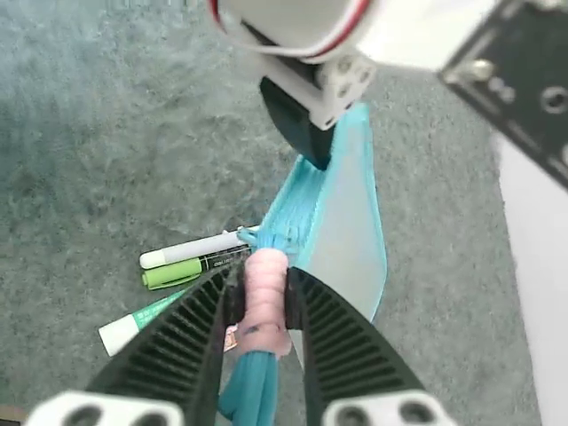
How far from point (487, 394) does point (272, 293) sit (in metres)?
0.423

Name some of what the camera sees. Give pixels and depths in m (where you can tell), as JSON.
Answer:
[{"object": "white marker", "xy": [191, 251], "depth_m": 0.290}, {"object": "pouch", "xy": [342, 223]}, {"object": "green marker", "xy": [191, 269], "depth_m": 0.288}, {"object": "green-and-white pen", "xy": [134, 324]}]

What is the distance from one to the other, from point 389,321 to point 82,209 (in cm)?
28.1

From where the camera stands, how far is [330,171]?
19.7cm

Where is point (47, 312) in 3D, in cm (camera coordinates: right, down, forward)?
(-15.3, 6.2, 25.0)

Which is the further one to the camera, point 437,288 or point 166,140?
point 437,288

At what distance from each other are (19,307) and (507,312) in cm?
48.2

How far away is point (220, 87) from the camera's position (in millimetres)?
322

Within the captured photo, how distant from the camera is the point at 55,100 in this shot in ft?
0.864

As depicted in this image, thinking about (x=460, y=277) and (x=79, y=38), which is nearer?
(x=79, y=38)

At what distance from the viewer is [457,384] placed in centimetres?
42.2

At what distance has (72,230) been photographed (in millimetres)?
261

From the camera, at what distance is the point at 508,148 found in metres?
0.481

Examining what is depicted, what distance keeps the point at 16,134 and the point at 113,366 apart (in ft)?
0.755

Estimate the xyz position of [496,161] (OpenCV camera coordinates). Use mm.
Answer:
(248, -64, 490)

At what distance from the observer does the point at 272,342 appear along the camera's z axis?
0.123 meters

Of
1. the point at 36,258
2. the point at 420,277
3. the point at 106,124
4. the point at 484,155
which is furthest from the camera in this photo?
the point at 484,155

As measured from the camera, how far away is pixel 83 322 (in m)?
0.259
